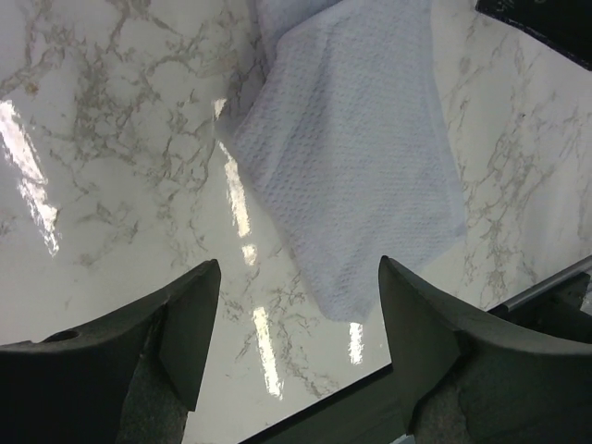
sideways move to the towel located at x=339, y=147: 0.03m to the right
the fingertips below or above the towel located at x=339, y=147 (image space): below
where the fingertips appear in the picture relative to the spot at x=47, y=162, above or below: below
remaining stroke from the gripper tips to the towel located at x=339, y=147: 0.11m
